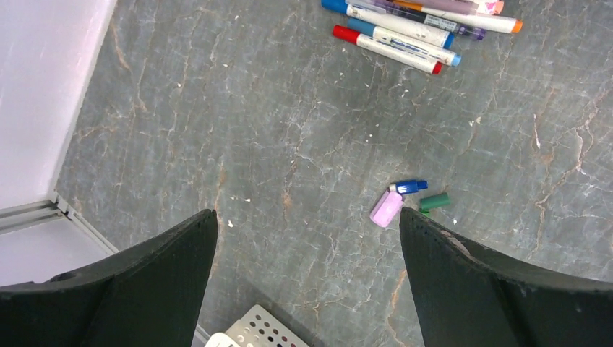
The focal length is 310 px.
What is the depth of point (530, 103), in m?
0.300
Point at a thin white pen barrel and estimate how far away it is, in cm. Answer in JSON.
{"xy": [416, 61], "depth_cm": 31.6}
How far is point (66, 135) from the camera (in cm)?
51.9
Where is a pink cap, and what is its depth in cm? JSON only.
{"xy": [390, 202], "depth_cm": 34.3}
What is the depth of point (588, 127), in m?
0.288
